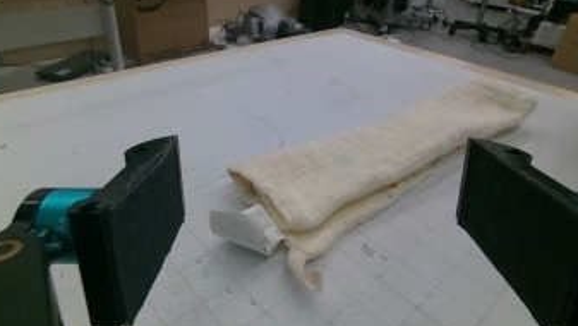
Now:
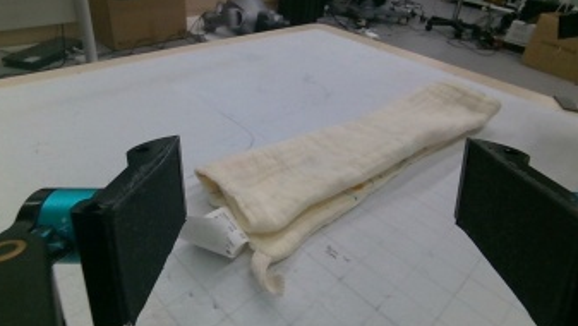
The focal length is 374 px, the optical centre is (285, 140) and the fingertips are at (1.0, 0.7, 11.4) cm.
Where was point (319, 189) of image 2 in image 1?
[353, 187]
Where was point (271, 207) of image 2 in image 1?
[305, 205]
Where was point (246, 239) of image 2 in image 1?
[281, 236]
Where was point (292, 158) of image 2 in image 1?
[324, 157]
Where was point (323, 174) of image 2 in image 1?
[356, 172]
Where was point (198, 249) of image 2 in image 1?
[233, 246]
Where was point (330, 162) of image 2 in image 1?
[362, 160]
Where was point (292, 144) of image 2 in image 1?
[323, 144]
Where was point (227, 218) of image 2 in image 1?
[262, 216]
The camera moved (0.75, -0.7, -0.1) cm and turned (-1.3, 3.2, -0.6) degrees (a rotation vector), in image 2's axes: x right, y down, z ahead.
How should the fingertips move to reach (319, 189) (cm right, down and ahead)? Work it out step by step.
In image 1: (353, 187)
Lens distortion: small, but the point shifts too little to triangulate reliably
Depth ~ 24.0 cm
Right of the camera = (x - centre x) * depth / focal length = (319 - 285) * 24.0 / 374 = 2.2 cm
Down from the camera = (y - centre y) * depth / focal length = (189 - 140) * 24.0 / 374 = 3.1 cm
From the fingertips = (right, down, depth) - fingertips = (2.2, 3.1, 24.0) - (1.0, 0.7, 11.4) = (1.2, 2.4, 12.6) cm
Between the fingers? no
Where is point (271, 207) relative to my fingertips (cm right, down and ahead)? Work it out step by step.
In image 1: (305, 205)
Lens distortion: small
Corrected for the turn = (305, 205) rotated by (1.3, -3.2, 0.6) degrees = (283, 196)
Parallax in x = 283 - 271 = 12 px
Pixels from centre = 283 - 285 = -2 px
Depth = (focal length * move right - pixels from centre * move ahead) / parallax = (374 * 0.75 - (-2) * (-0.1)) / 12 = (280.5 - 0.2) / 12 = 280.3 / 12 = 23.4 cm
Right of the camera = (x - centre x) * depth / focal length = (271 - 285) * 23.4 / 374 = -0.9 cm
Down from the camera = (y - centre y) * depth / focal length = (207 - 140) * 23.4 / 374 = 4.2 cm
From the fingertips = (right, down, depth) - fingertips = (-0.9, 4.2, 23.4) - (1.0, 0.7, 11.4) = (-1.9, 3.5, 12.0) cm
Between the fingers? no
